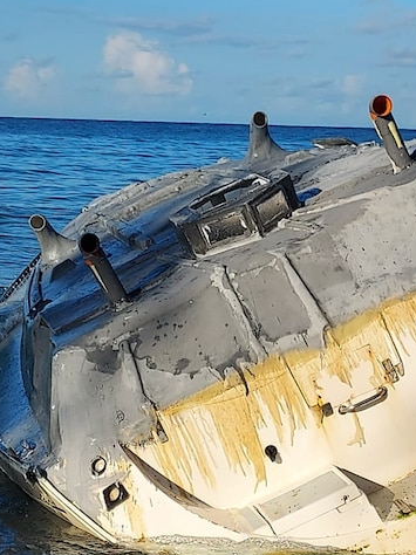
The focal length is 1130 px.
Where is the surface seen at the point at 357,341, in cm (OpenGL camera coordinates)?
(92, -39, -690)

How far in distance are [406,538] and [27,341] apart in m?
3.66

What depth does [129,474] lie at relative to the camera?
7.05 m

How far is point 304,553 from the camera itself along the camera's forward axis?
7.13 metres

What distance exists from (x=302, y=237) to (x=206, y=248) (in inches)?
29.5

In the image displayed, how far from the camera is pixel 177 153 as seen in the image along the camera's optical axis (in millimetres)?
63590

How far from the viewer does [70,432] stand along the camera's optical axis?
7.27 metres

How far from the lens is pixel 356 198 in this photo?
7526mm

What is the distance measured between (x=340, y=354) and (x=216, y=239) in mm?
1389

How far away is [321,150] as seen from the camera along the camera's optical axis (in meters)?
10.6

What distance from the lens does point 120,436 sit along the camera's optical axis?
7.03 metres

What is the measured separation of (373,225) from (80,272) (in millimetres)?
3060

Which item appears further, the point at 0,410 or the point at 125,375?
the point at 0,410

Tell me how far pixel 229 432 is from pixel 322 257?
49.9 inches

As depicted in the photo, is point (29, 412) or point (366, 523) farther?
point (29, 412)

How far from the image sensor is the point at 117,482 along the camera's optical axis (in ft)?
23.2

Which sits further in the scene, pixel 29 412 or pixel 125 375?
pixel 29 412

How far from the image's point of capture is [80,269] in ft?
31.2

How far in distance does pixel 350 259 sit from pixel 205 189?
3.96m

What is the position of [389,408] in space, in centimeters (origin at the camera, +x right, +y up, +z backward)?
(112, -81, -692)

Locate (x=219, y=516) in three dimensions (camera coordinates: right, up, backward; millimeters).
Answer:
(74, -1493, -6996)
